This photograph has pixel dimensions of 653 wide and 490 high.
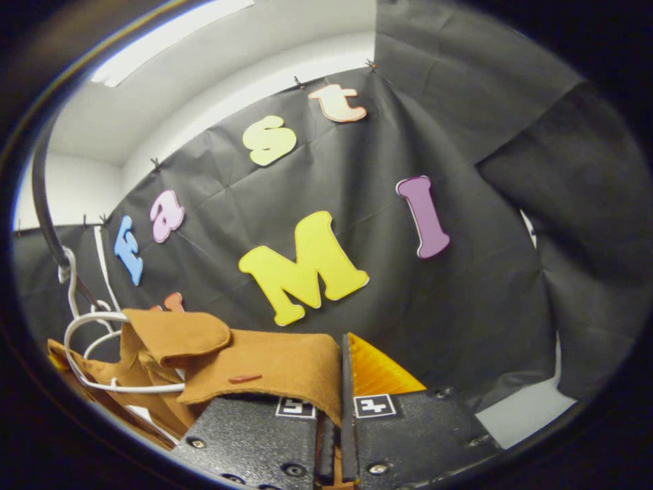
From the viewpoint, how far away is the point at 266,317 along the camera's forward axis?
0.652 metres

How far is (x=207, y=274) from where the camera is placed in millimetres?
682

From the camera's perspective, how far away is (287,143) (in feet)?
2.427

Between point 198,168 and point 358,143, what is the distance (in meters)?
0.667

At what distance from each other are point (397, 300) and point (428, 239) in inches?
9.33

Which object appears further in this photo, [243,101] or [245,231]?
[243,101]

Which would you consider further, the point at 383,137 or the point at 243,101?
the point at 243,101

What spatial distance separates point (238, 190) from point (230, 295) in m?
0.425

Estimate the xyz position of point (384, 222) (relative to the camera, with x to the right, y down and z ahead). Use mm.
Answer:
(177, -77, 643)

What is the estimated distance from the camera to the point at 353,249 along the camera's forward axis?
0.652 meters

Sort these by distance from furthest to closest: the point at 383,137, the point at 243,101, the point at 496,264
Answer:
the point at 243,101 > the point at 383,137 > the point at 496,264

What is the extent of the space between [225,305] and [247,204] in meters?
0.407

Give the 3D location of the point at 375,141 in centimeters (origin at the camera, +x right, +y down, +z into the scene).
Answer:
(16.8, -41.8, 68.0)

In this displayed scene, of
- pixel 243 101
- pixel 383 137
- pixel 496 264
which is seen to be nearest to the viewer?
pixel 496 264

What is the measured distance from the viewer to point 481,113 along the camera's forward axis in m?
0.407

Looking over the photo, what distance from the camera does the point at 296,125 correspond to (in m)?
0.761

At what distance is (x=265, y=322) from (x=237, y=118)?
995 mm

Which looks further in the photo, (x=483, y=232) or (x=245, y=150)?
(x=245, y=150)

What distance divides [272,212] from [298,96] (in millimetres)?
669

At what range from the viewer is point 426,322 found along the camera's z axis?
61.2 centimetres

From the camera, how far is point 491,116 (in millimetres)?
379

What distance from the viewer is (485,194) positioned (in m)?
0.575

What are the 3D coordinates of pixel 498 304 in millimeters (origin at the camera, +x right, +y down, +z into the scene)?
(629, 245, 584)
